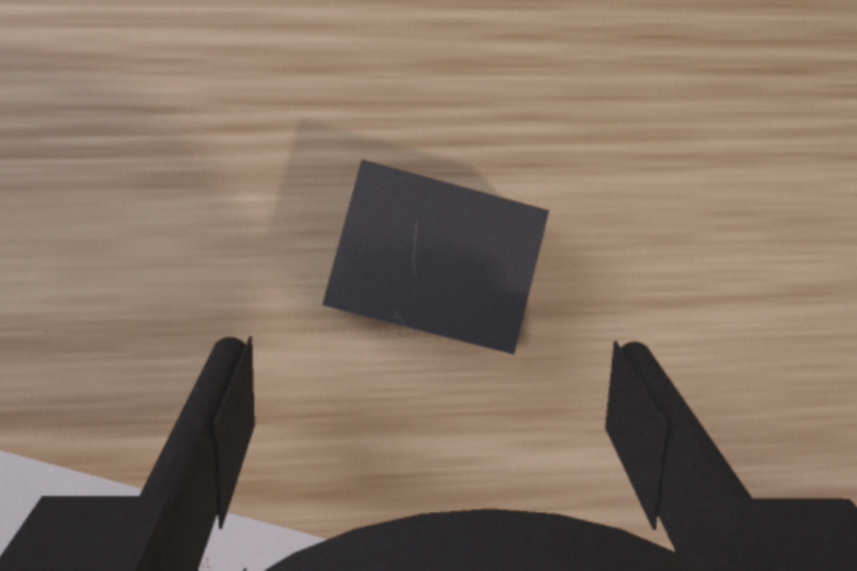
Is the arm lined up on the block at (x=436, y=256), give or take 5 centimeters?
Yes.
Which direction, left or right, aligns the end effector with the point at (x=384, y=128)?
left
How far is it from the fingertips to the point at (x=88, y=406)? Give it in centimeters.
9
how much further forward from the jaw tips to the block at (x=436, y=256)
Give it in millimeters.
17
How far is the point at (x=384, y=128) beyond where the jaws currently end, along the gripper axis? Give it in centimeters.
5
